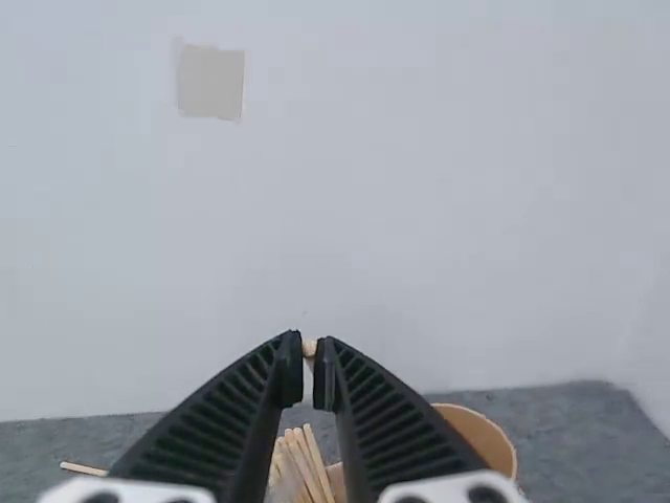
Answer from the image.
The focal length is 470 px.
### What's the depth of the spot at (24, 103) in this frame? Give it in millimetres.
Somewhere near 398 millimetres.

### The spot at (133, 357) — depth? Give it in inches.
I'd say 20.7 inches.

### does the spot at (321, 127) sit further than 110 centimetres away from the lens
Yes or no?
no

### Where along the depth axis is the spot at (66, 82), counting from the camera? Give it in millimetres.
Close to 395 millimetres.

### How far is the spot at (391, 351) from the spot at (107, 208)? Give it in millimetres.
I'd say 351 millimetres.

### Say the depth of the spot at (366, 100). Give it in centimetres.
Depth: 43.7 centimetres.

